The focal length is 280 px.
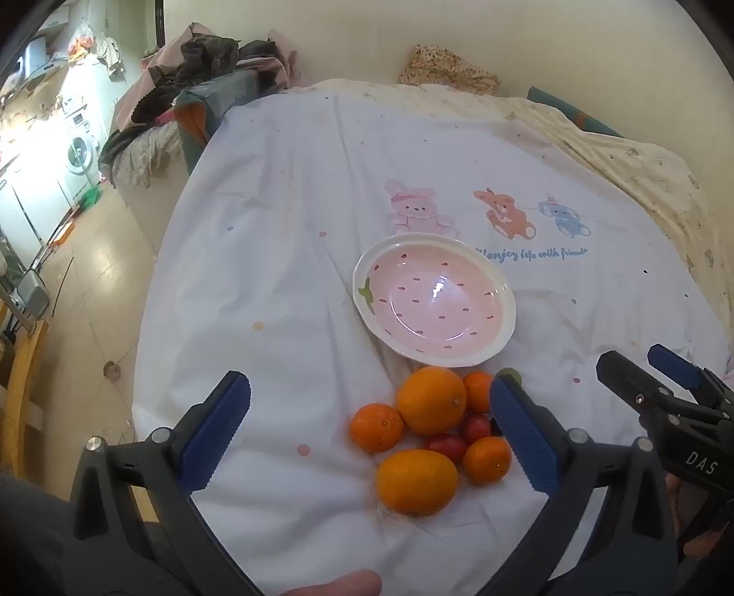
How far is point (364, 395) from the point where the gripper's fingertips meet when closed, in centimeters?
12.9

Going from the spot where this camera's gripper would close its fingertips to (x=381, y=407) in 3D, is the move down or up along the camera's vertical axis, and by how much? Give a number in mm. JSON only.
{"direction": "down", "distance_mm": 59}

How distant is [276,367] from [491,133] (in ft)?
2.933

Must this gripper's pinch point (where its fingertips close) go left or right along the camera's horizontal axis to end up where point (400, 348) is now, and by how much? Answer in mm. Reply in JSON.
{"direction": "right", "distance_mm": 31}

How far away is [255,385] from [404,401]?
131mm

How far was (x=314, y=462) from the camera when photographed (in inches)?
7.69

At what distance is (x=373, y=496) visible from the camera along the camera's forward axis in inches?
7.32

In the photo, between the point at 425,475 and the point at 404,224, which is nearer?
the point at 425,475

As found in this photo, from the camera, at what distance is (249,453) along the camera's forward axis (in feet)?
0.615

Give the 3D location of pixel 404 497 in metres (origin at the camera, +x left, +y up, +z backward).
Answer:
(-0.025, -0.144, -0.162)

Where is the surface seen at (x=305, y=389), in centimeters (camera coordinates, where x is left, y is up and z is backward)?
(5.6, -8.4, -23.6)

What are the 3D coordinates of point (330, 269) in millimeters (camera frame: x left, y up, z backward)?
(45, 29, -337)

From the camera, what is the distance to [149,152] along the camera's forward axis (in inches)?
19.31

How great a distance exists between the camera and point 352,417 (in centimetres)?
23.0

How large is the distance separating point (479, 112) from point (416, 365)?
1055 millimetres

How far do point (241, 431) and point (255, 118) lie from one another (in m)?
0.557

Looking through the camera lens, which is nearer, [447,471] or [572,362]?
[447,471]

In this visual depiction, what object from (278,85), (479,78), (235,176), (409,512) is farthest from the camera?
(479,78)

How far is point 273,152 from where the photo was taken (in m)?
0.474

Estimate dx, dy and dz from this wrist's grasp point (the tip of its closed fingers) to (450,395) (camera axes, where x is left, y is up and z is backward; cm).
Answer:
(-6.7, -4.8, -8.5)

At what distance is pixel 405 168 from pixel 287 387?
457 mm

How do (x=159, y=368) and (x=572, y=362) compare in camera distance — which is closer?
(x=159, y=368)

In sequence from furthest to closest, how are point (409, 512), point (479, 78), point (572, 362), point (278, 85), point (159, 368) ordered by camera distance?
point (479, 78) → point (278, 85) → point (572, 362) → point (159, 368) → point (409, 512)

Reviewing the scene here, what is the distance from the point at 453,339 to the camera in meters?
0.306

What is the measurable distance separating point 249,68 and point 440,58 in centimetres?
112.2

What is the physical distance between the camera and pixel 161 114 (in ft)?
1.578

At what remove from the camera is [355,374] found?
258 millimetres
